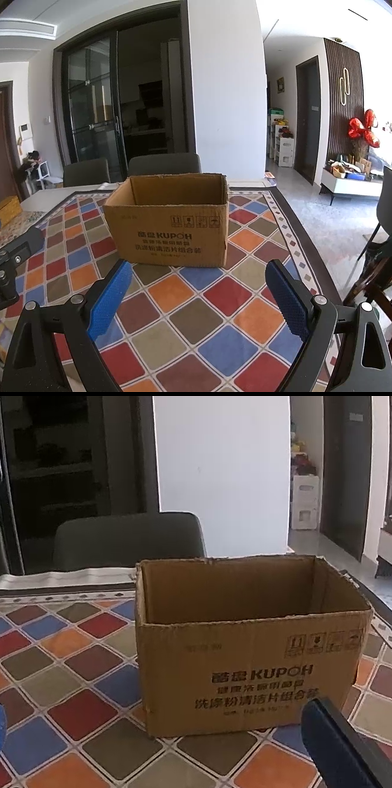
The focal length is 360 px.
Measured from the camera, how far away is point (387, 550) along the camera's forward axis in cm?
238.0

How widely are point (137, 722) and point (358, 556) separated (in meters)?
3.033

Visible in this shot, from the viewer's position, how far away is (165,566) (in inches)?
16.83

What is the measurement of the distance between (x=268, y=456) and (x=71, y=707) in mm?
1390

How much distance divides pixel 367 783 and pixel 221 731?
0.320 m

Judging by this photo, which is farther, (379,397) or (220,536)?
(379,397)

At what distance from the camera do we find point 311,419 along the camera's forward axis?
3425 mm

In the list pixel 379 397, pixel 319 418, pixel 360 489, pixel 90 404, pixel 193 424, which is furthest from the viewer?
pixel 319 418

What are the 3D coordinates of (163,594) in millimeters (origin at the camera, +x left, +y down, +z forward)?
(40, 3, 442)

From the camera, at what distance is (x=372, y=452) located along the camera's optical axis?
245.4 centimetres

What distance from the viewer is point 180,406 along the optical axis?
1.344 metres

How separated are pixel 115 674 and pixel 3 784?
216 mm

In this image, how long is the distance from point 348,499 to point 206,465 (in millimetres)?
2265

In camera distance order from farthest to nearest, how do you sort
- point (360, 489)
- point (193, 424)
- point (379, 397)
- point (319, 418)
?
point (319, 418) > point (360, 489) > point (379, 397) > point (193, 424)

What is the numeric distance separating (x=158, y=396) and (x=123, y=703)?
4.264 feet

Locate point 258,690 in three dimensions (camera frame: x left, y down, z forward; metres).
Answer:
(-0.063, 0.097, 0.343)

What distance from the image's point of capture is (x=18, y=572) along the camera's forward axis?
166.3cm

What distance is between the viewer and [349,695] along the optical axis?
0.420 meters

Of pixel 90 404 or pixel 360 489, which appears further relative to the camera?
pixel 360 489

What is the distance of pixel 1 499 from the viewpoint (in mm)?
1504

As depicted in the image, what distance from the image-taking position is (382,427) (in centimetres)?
223.7

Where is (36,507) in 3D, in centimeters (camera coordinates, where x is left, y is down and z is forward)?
(139.5, -76.5, 290.1)

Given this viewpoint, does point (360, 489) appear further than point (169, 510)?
Yes
